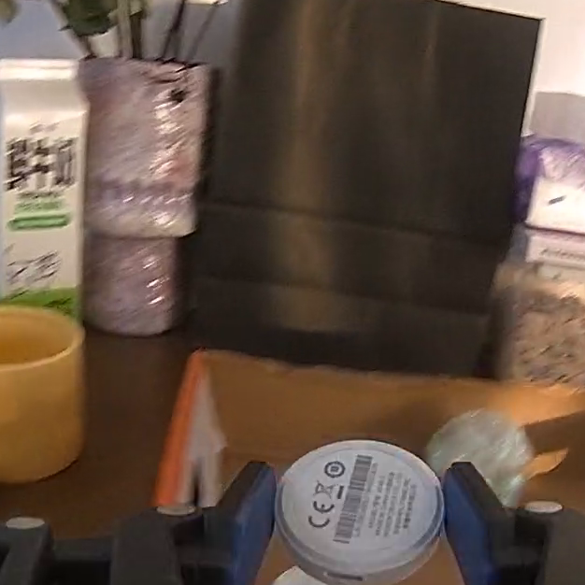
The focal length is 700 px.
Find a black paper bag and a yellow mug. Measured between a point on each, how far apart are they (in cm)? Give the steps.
Black paper bag: pixel (367, 190), depth ≈ 58.1 cm
Yellow mug: pixel (7, 400), depth ≈ 34.2 cm
Difference across the image ≈ 24.7 cm
Depth difference = 58.1 - 34.2 = 23.9 cm
Distance = √(difference across the image² + depth difference²) = √(24.7² + 23.9²) = 34.4 cm
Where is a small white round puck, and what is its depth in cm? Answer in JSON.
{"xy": [358, 507], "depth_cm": 13.0}
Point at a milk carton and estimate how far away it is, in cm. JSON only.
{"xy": [37, 180], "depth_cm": 49.8}
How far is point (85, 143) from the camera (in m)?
0.537
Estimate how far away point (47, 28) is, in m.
0.613
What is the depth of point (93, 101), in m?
0.526
